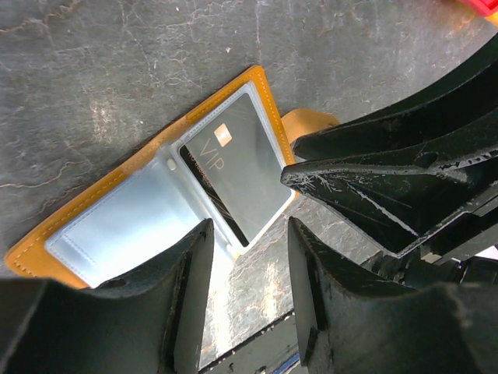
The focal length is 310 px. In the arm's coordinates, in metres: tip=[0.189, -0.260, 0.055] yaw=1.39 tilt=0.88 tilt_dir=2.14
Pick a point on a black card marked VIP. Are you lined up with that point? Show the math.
Black card marked VIP: at (233, 175)
Going straight down, the gripper lands at: (206, 207)
Gap right in the picture ≈ 0.019 m
Gap up in the picture ≈ 0.016 m
Picture right, in the arm's axes = (cos(yaw), sin(yaw)) = (cos(1.39), sin(1.39)) = (0.180, 0.984)
Picture up, in the arm's axes = (-sin(yaw), cos(yaw)) = (-0.984, 0.180)
Move = gap right × picture right + gap up × picture up = 0.019 × (0.180, 0.984) + 0.016 × (-0.984, 0.180) = (-0.012, 0.022) m
Target = tip + move = (0.189, -0.260) + (-0.012, 0.022) = (0.177, -0.238) m
Length of the move = √((-0.012)² + 0.022²) = 0.025 m
Lined up (within 0.02 m)? 0.025 ≥ 0.02, so no
